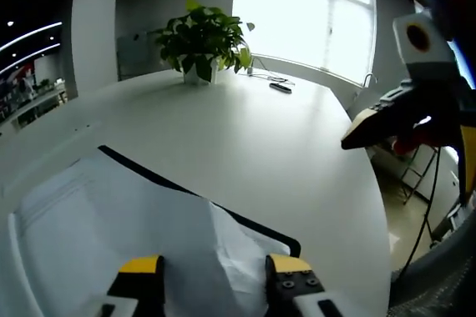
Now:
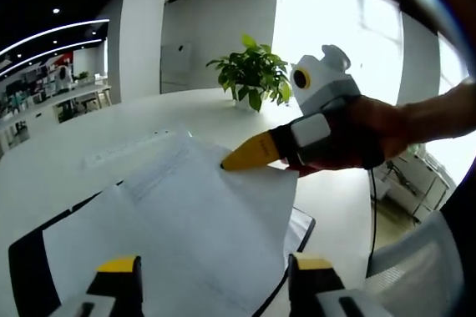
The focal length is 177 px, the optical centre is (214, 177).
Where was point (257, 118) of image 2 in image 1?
[209, 90]
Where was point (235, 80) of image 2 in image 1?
[179, 50]
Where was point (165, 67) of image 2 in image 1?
[123, 59]
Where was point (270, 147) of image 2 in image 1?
moved
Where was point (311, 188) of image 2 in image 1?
[286, 175]
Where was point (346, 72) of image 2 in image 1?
out of view
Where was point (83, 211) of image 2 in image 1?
out of view
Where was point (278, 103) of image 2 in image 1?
[236, 70]
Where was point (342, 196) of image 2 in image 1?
[339, 182]
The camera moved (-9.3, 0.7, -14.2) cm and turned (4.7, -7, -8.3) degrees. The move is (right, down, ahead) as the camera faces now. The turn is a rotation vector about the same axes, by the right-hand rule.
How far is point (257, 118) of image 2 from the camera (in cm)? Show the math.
Same point in image 1: (209, 90)
Lens distortion: too large to triangulate
Depth by eye ~ 71.1 cm
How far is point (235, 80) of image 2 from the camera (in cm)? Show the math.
Same point in image 1: (179, 50)
Lens distortion: too large to triangulate
Depth by eye ~ 68.6 cm
